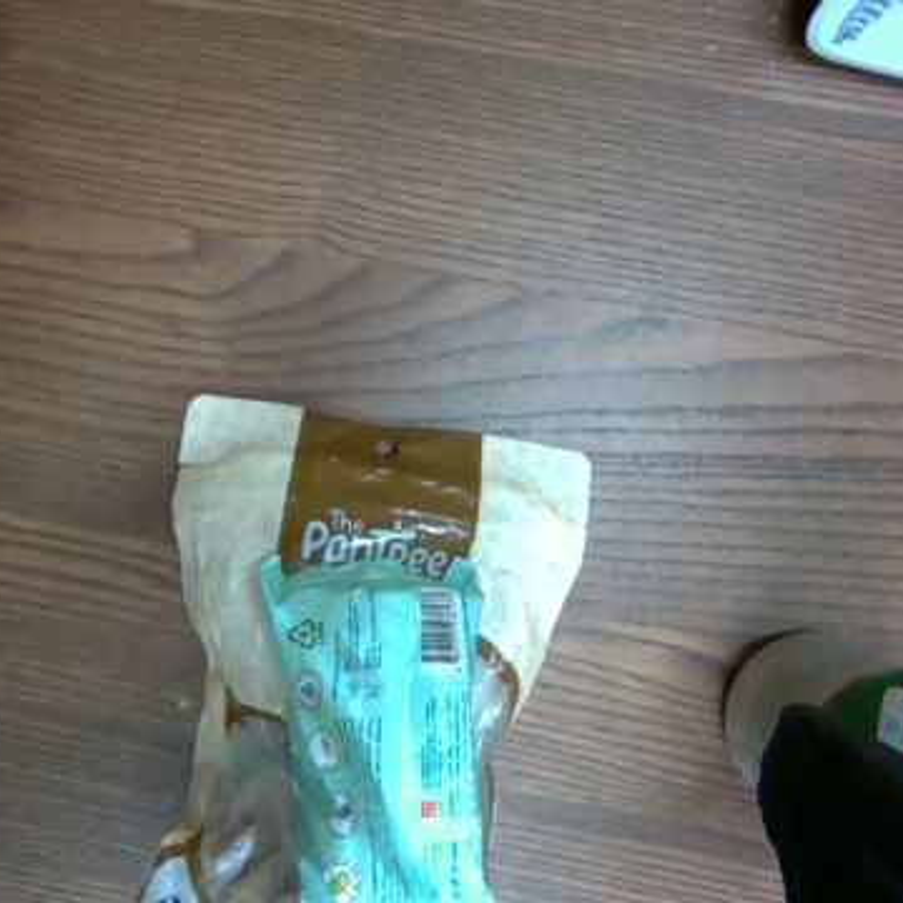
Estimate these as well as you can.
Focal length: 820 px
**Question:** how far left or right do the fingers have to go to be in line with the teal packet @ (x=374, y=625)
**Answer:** right: 4mm

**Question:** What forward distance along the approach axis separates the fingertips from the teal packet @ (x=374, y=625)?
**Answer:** 143mm

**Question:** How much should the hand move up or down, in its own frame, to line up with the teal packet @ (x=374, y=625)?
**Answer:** down: 95mm

